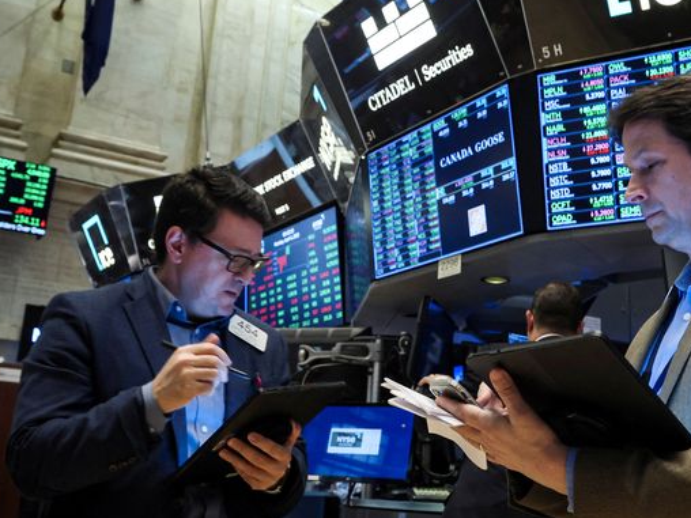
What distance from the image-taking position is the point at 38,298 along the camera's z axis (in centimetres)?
1154

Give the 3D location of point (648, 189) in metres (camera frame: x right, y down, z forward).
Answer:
(0.64, -0.15, 1.73)

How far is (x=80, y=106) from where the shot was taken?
12.1m

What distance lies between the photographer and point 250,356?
2478 mm

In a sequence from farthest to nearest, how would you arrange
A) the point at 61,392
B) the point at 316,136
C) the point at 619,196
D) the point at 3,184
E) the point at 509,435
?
the point at 3,184 → the point at 316,136 → the point at 619,196 → the point at 61,392 → the point at 509,435

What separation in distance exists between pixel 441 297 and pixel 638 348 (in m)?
3.67

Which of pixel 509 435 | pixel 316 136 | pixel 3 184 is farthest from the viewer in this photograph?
pixel 3 184

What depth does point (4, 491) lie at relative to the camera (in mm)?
9852

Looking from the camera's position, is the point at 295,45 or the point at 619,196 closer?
the point at 619,196

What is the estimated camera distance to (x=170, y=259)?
2.48 m

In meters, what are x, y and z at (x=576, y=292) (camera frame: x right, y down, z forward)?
(0.91, 0.14, 3.28)

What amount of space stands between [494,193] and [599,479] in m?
3.33

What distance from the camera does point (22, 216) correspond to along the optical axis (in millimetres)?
10948

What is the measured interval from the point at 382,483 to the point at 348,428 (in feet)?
1.00

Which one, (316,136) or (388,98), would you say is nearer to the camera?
(388,98)

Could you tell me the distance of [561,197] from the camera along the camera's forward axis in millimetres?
4196

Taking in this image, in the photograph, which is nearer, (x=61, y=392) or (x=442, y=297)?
(x=61, y=392)

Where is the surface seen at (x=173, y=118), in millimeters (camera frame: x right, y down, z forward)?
(-2544, -2086, 12705)

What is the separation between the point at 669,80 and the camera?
1.75 metres

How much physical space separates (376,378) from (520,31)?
2.04 metres

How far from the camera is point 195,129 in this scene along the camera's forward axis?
12.9 m

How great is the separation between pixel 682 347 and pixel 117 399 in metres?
1.24

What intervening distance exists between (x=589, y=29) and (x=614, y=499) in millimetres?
3299
